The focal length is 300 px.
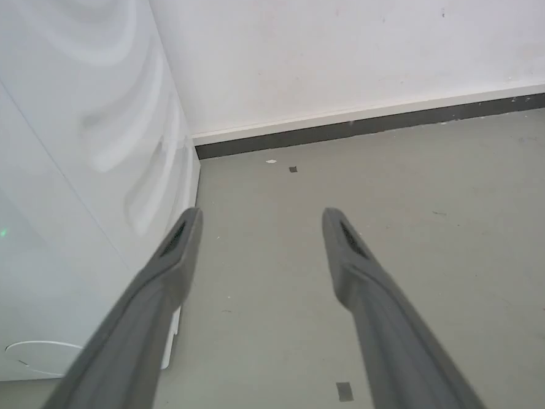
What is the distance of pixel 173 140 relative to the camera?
0.552m

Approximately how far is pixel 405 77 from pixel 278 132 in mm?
309

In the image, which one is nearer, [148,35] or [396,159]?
[148,35]

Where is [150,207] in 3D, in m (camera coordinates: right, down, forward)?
(-0.161, 0.004, 0.390)

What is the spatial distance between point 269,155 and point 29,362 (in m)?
0.588

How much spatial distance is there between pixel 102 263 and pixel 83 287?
0.027 metres

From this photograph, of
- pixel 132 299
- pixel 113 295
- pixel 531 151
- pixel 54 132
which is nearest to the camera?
pixel 132 299

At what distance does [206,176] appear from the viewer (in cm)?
71.4

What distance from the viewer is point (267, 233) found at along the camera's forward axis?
57.0 centimetres

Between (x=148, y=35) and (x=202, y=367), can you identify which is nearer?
(x=202, y=367)

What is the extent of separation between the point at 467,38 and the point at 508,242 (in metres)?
0.439

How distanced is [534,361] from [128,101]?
59.6cm

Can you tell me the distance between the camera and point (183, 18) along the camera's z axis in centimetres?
55.6

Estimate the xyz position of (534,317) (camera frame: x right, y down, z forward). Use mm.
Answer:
(348, 151, 410)

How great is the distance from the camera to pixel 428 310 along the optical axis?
1.425ft

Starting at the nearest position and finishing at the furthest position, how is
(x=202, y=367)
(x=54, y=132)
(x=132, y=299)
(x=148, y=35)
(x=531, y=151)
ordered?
(x=132, y=299) → (x=54, y=132) → (x=202, y=367) → (x=148, y=35) → (x=531, y=151)

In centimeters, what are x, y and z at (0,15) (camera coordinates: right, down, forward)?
(-18.0, -12.5, 18.1)

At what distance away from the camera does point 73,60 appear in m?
0.263

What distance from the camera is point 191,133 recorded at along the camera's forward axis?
72.1cm

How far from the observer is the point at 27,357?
334 mm

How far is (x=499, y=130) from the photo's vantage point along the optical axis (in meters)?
0.721

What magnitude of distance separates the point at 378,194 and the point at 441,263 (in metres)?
0.178

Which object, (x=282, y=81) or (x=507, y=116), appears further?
(x=507, y=116)
